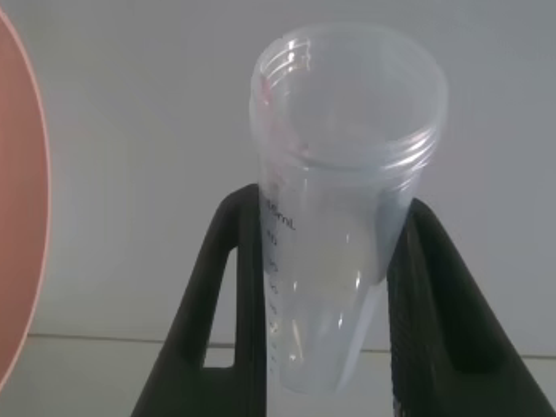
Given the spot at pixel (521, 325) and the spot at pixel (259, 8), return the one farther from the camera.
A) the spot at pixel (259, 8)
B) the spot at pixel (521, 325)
B
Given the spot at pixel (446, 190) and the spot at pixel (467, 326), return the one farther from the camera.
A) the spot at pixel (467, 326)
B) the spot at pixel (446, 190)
B
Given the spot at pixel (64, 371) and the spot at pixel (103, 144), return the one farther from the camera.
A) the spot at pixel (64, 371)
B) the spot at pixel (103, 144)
A
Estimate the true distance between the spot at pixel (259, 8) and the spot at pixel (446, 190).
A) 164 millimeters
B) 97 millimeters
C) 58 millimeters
A
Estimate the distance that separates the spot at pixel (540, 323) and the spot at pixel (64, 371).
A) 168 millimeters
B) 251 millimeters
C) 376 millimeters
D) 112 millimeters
C
